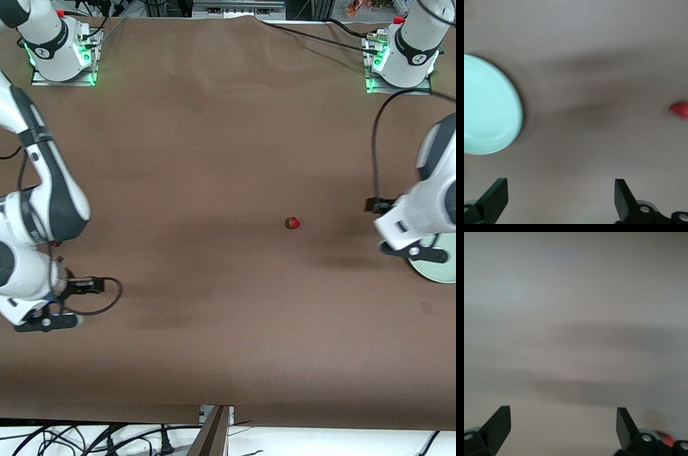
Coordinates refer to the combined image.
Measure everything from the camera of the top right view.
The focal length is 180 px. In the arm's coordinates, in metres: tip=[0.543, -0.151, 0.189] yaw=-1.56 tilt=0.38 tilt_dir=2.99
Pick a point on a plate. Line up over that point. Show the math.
Plate: at (469, 102)
Spot straight below the gripper: (573, 101)
Gap right in the image ≈ -0.200 m
Gap up in the image ≈ -0.002 m
Image right, in the arm's axes = (cos(yaw), sin(yaw)) = (cos(-1.56), sin(-1.56)) = (0.011, -1.000)
Image up, in the arm's axes = (-sin(yaw), cos(yaw)) = (1.000, 0.011)
Move = gap right * image right + gap up * image up = -0.200 * (0.011, -1.000) + (-0.002) * (1.000, 0.011) = (-0.004, 0.200) m
Goal = tip + move = (0.543, -0.151) + (-0.004, 0.200) = (0.539, 0.049) m
Distance to move = sqrt((-0.004)^2 + 0.200^2) = 0.200 m
Lined up before moving (within 0.02 m)? 0.200 >= 0.02, so no
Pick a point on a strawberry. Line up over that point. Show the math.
Strawberry: at (681, 110)
Spot straight below the gripper: (573, 101)
Gap right in the image ≈ 0.188 m
Gap up in the image ≈ -0.008 m
Image right, in the arm's axes = (cos(yaw), sin(yaw)) = (cos(-1.56), sin(-1.56)) = (0.011, -1.000)
Image up, in the arm's axes = (-sin(yaw), cos(yaw)) = (1.000, 0.011)
Move = gap right * image right + gap up * image up = 0.188 * (0.011, -1.000) + (-0.008) * (1.000, 0.011) = (-0.006, -0.188) m
Goal = tip + move = (0.543, -0.151) + (-0.006, -0.188) = (0.537, -0.339) m
Distance to move = sqrt((-0.006)^2 + (-0.188)^2) = 0.188 m
Lined up before moving (within 0.02 m)? 0.188 >= 0.02, so no
